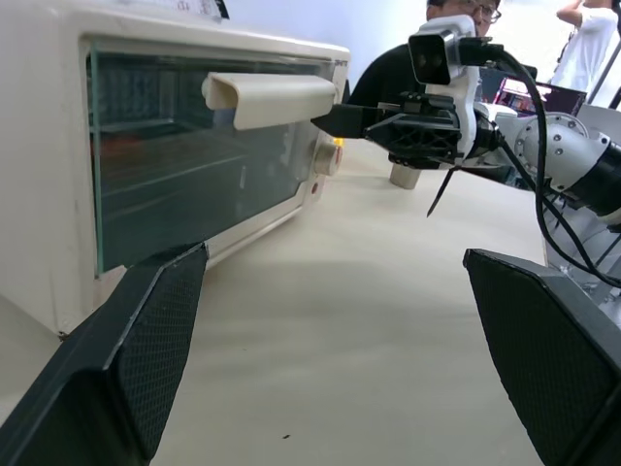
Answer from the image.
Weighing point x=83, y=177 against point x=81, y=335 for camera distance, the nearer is point x=81, y=335.
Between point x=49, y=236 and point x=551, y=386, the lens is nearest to point x=551, y=386.
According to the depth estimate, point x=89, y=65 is fifteen centimetres from the camera.
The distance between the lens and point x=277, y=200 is thirty-seven centimetres.
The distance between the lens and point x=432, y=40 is twenty-eight centimetres.
